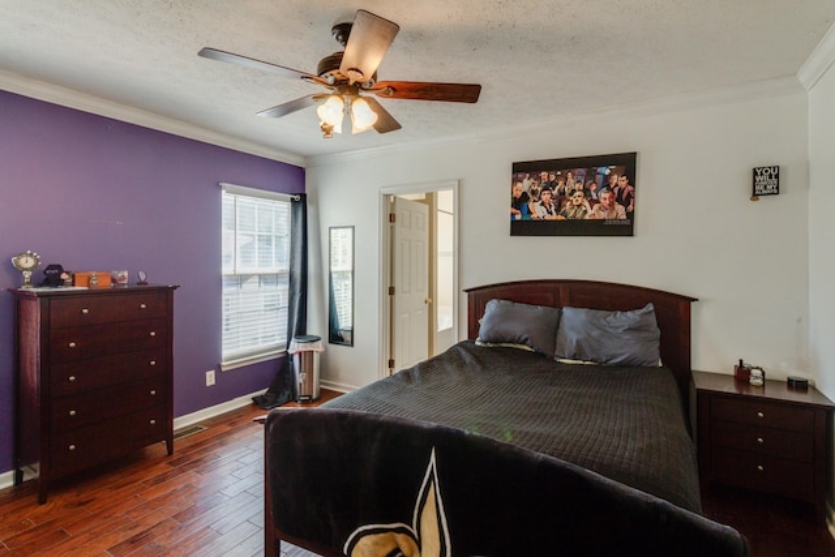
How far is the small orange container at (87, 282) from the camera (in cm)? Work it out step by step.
Endpoints: (73, 280), (111, 280)
Physical size ≈ 24.7 cm
Size in pixels = 111 - 73 = 38 px
Focal length ≈ 430 px
Depth = focal length * physical size / size in pixels = 430 * 24.7 / 38 = 279.5 cm
